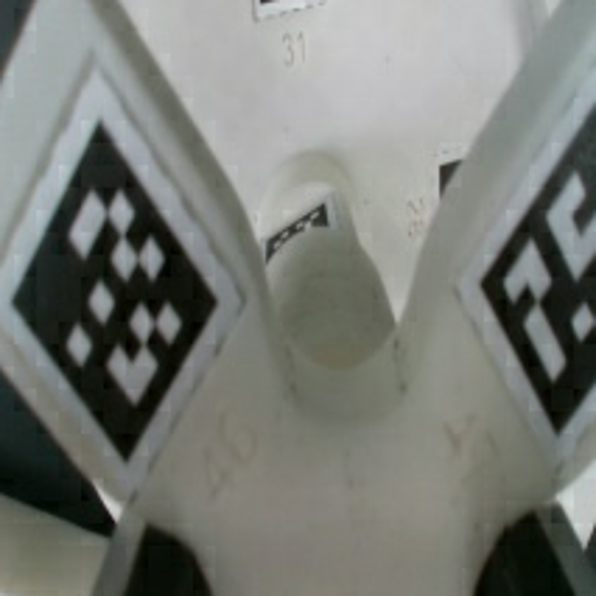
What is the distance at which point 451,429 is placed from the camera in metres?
0.066

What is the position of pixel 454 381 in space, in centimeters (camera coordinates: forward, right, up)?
(6.4, 2.3, -0.7)

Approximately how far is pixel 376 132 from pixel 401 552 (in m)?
0.116

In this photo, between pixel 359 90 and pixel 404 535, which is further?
pixel 359 90

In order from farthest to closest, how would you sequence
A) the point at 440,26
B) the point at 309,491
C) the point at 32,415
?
1. the point at 32,415
2. the point at 440,26
3. the point at 309,491

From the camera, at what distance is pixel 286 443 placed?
6.6cm

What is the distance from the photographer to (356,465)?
0.221 feet

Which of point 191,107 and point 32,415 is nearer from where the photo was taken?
point 191,107

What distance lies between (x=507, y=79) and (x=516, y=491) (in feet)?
0.417

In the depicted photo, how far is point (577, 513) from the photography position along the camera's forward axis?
19.0 cm

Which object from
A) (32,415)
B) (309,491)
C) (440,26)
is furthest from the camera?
(32,415)

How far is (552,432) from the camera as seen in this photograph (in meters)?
0.065

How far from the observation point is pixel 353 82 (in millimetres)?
166

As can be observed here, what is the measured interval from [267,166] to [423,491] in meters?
0.117

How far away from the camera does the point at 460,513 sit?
7.0 cm

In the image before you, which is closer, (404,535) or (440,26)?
(404,535)

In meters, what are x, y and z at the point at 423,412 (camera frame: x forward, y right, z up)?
(0.065, 0.019, -0.010)

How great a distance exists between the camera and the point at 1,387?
0.616 ft

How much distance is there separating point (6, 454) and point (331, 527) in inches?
7.13

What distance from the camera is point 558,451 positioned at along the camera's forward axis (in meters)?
0.066

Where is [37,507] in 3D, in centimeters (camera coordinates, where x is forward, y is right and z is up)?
(20.1, -11.6, -5.3)

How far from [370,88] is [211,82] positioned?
6.0cm

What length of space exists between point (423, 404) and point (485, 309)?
0.012 meters
